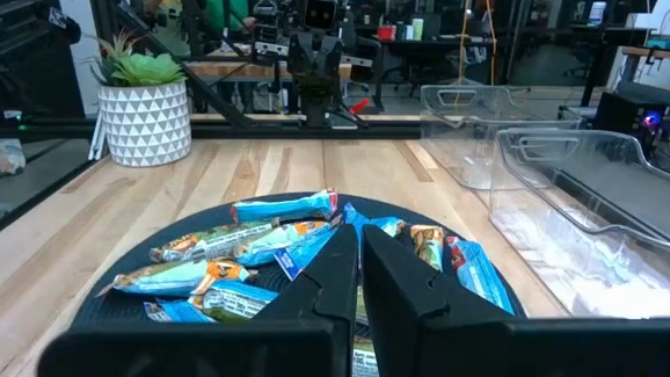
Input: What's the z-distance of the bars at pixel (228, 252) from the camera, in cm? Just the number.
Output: 37.0
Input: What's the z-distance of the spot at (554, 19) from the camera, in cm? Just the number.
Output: 460.9
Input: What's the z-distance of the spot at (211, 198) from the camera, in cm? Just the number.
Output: 50.3
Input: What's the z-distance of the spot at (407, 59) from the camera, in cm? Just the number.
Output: 476.8
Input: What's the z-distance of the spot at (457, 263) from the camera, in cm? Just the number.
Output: 36.5
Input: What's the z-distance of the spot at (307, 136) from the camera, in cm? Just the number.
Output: 74.6
